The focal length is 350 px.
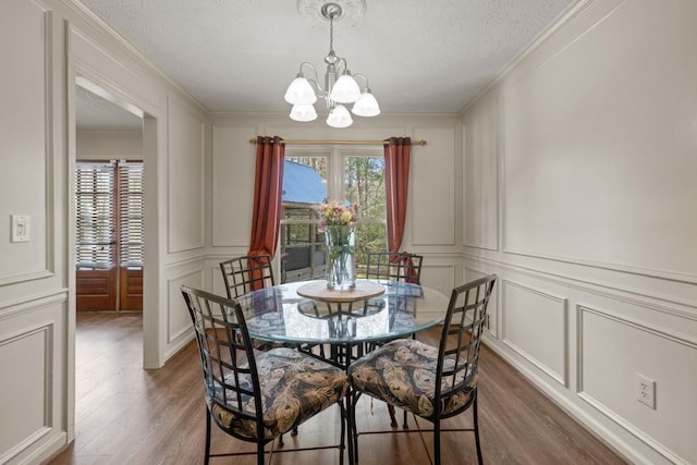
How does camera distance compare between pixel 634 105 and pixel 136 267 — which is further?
pixel 136 267

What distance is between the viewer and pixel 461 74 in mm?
3045

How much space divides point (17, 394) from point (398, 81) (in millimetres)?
3287

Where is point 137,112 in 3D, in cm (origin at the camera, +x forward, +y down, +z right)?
(281, -96, -168)

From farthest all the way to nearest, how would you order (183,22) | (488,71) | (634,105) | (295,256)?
(295,256), (488,71), (183,22), (634,105)

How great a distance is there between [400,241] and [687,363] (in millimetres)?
2634

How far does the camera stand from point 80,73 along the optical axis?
6.86 feet

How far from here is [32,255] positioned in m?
1.78

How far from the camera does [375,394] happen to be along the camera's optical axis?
63.8 inches

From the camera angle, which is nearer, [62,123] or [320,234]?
[62,123]

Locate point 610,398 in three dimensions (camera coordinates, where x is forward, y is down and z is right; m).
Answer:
(1.90, 0.90, 1.42)

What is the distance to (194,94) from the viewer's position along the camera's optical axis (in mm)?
3467

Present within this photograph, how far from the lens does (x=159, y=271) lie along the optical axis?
298 cm

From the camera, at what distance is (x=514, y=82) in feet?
9.39

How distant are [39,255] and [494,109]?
11.4ft

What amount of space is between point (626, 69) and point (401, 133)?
7.91 feet

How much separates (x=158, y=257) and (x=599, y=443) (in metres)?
3.28

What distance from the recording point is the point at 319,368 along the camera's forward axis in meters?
1.67

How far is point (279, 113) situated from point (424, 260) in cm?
235

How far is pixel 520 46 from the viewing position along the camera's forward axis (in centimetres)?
258

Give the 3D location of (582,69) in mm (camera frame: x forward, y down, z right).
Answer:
(2090, -971, 1388)

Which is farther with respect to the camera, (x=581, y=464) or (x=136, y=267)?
(x=136, y=267)

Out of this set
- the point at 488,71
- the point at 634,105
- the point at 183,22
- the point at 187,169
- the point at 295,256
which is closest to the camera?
the point at 634,105
